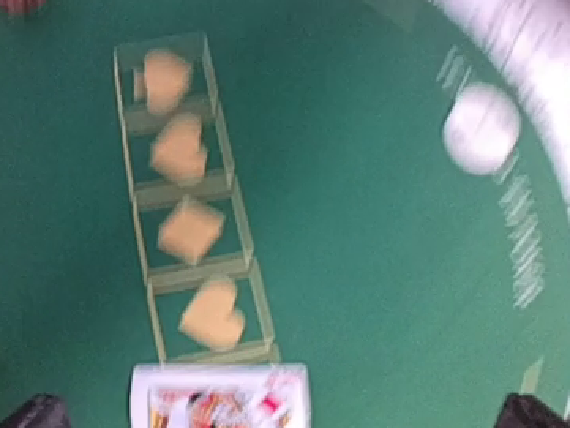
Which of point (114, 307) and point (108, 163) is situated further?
point (108, 163)

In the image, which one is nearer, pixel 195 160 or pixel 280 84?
pixel 195 160

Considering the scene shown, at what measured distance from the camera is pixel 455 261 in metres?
0.294

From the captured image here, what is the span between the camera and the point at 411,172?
306 mm

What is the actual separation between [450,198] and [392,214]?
3.9cm

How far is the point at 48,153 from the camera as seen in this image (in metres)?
0.275

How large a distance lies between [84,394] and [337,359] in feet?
0.419

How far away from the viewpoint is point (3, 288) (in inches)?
9.89

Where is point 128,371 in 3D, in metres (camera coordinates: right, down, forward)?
(-0.076, 0.079, 0.251)

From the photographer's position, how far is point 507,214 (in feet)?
1.011

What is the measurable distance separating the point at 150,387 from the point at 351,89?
7.99 inches

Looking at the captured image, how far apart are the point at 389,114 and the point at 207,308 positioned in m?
0.155

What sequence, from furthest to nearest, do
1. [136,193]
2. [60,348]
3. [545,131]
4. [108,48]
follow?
[545,131] → [108,48] → [136,193] → [60,348]

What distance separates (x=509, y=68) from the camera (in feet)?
1.123

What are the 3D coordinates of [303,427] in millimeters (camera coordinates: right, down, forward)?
(9, 107, 255)

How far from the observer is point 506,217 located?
0.308 meters

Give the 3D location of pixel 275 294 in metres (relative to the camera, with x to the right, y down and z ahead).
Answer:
(-0.005, 0.041, 0.274)

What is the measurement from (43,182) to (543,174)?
0.992 ft

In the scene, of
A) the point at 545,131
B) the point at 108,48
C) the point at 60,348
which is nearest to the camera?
the point at 60,348

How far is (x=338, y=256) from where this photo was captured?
0.935 feet

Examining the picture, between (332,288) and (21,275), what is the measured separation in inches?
6.38

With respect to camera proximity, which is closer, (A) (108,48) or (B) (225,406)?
(B) (225,406)

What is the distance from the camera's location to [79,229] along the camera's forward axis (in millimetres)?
266
